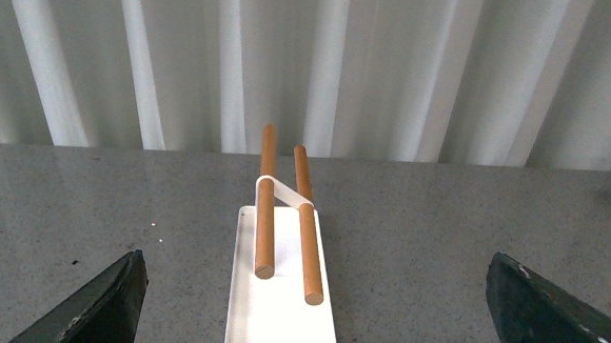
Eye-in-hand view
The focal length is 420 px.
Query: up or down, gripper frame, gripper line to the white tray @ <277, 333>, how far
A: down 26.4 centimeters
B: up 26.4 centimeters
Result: A
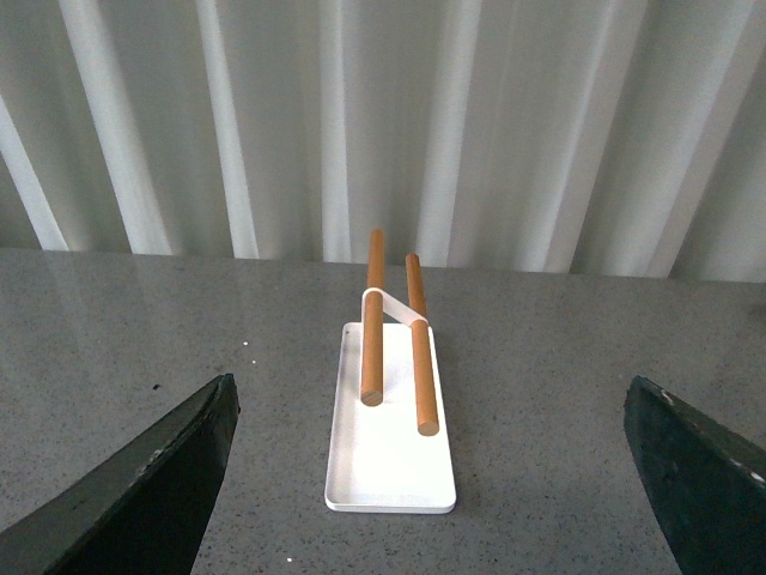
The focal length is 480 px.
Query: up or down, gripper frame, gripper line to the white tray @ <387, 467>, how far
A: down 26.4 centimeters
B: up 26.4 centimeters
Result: A
